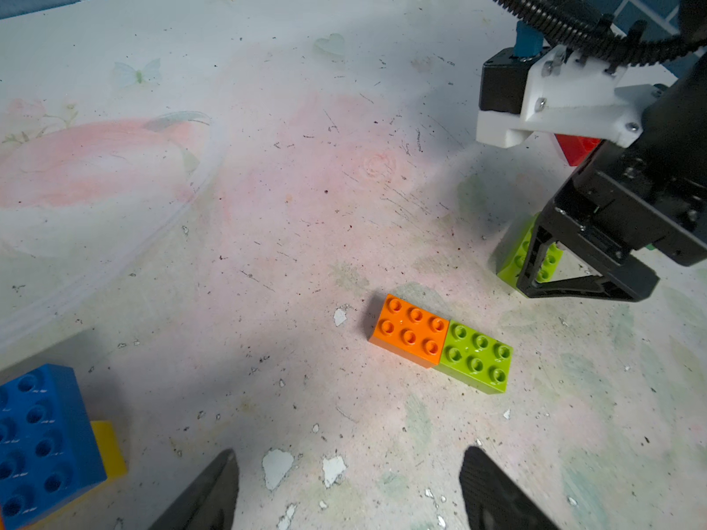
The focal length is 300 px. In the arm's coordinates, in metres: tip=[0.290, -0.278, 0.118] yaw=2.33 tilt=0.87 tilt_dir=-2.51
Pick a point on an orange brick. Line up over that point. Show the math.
Orange brick: at (411, 332)
Going straight down, the gripper lands at: (327, 433)
Gap right in the image ≈ 0.054 m
Gap up in the image ≈ 0.058 m
Image right, in the arm's axes = (cos(yaw), sin(yaw)) = (cos(2.33), sin(2.33)) = (-0.688, 0.725)
Image up, in the arm's axes = (-sin(yaw), cos(yaw)) = (-0.725, -0.688)
Move = gap right × image right + gap up × image up = 0.054 × (-0.688, 0.725) + 0.058 × (-0.725, -0.688) = (-0.079, -0.001) m
Goal = tip + move = (0.290, -0.278) + (-0.079, -0.001) = (0.211, -0.279) m
Distance to move = √((-0.079)² + (-0.001)²) = 0.079 m
Already lined up (within 0.02 m)? 0.079 ≥ 0.02, so no
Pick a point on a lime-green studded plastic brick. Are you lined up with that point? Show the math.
Lime-green studded plastic brick: at (476, 357)
Going straight down, the gripper lands at: (327, 433)
Gap right in the image ≈ 0.097 m
Gap up in the image ≈ 0.043 m
Image right, in the arm's axes = (cos(yaw), sin(yaw)) = (cos(2.33), sin(2.33)) = (-0.688, 0.725)
Image up, in the arm's axes = (-sin(yaw), cos(yaw)) = (-0.725, -0.688)
Move = gap right × image right + gap up × image up = 0.097 × (-0.688, 0.725) + 0.043 × (-0.725, -0.688) = (-0.098, 0.041) m
Goal = tip + move = (0.290, -0.278) + (-0.098, 0.041) = (0.192, -0.237) m
Distance to move = √((-0.098)² + 0.041²) = 0.106 m
Lined up (within 0.02 m)? 0.106 ≥ 0.02, so no
